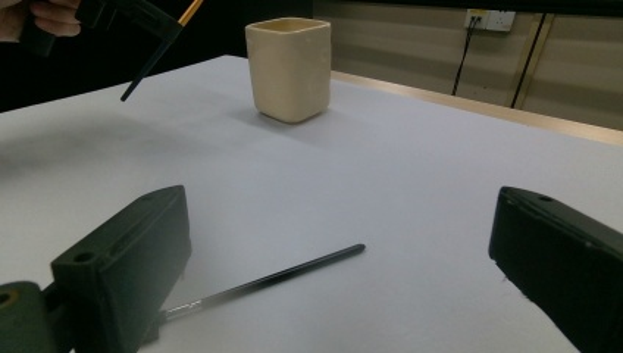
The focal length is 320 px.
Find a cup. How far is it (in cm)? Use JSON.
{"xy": [288, 40], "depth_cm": 33.8}
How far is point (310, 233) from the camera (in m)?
0.245
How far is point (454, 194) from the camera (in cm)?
27.8
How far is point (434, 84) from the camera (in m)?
1.465
